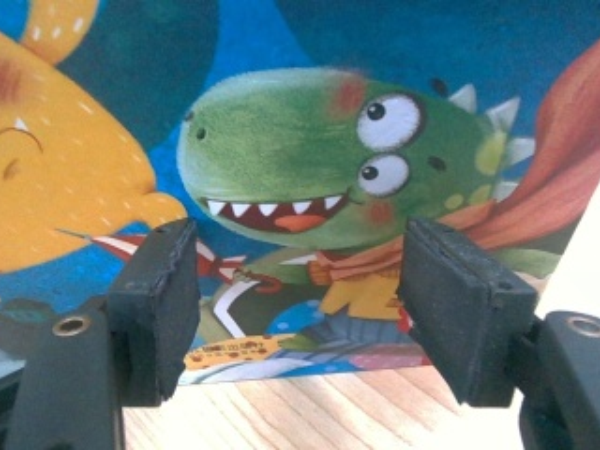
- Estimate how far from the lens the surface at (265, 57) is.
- 8.5 cm
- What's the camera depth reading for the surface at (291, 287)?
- 12.6 cm
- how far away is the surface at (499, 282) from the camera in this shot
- 6.9 cm
